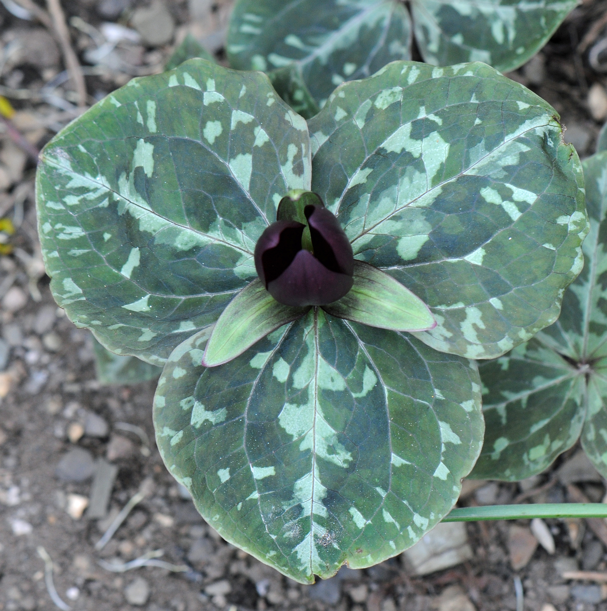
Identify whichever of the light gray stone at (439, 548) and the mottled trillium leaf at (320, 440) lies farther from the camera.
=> light gray stone
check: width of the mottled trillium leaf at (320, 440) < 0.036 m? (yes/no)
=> No.
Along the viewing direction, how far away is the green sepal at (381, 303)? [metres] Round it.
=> 0.24
